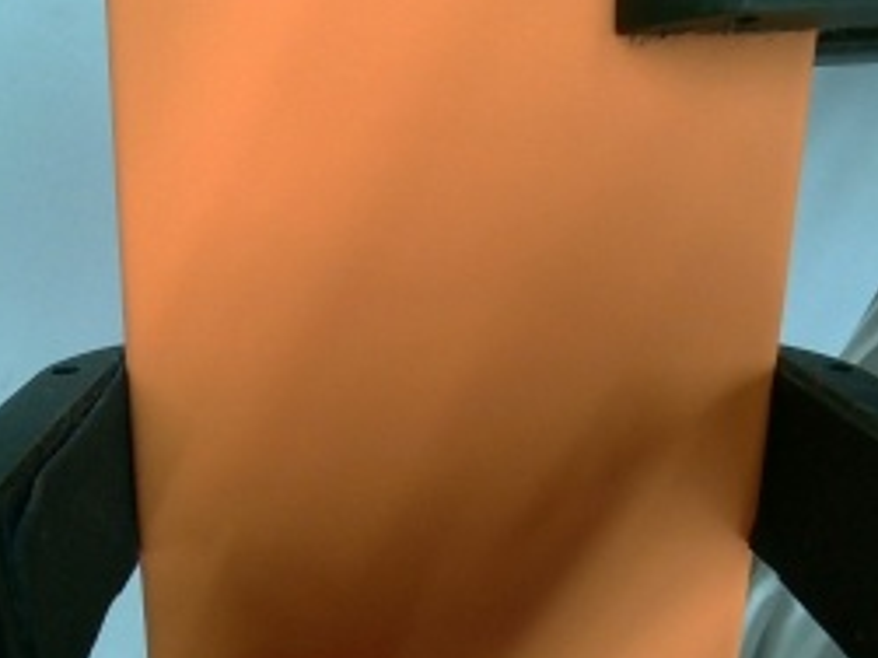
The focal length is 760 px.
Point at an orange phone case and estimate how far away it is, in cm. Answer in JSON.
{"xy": [442, 320], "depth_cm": 7.9}
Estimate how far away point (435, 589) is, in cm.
8.7
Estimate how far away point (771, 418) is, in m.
0.083
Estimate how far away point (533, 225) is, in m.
0.077
